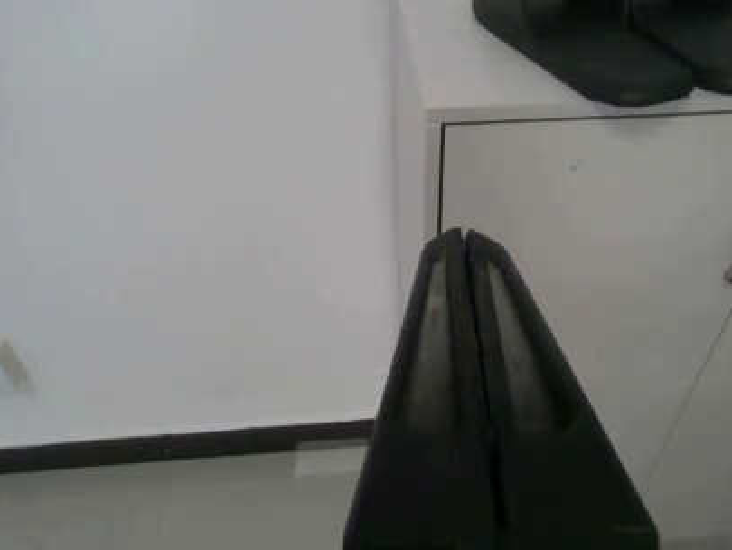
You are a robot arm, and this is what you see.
[INFO] the spot at x=232, y=203 z distance from camera: 25 inches
[INFO] farther item, the spot at x=73, y=138 vs the spot at x=206, y=380: The spot at x=206, y=380
[INFO] estimated depth of the spot at x=713, y=380: 18 inches
[INFO] range the spot at x=232, y=203 to the spot at x=205, y=368: 10 inches
[INFO] far object the spot at x=581, y=94 vs the spot at x=105, y=284: The spot at x=105, y=284
[INFO] measured distance the spot at x=105, y=284 to the spot at x=206, y=380: 7 inches
